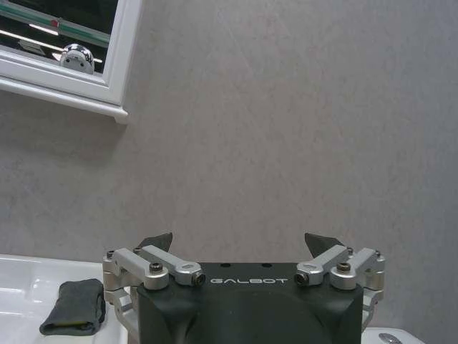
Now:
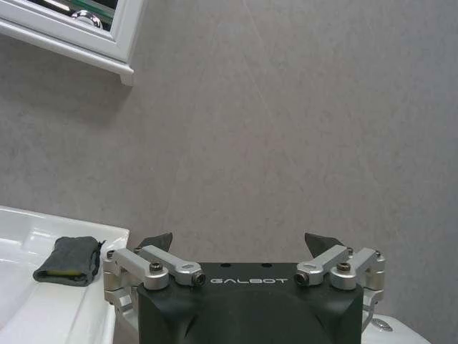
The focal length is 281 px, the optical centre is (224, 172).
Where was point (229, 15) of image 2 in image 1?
[216, 47]
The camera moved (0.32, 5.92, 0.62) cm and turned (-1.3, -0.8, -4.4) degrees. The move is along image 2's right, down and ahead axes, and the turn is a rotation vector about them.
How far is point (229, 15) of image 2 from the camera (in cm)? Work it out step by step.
In image 1: (216, 47)
Lens distortion: small
Corrected for the turn = (216, 47) rotated by (1.3, 0.8, 4.4) degrees = (230, 39)
Shift in y = 39 − 15 = 24 px
Pixels from centre = 39 − 172 = -133 px
Depth = (focal length × move down − pixels from centre × move ahead) / shift = (281 × 5.92 − (-133) × 0.62) / 24 = (1663.52 − (-82.46)) / 24 = 1745.98 / 24 = 72.7 cm
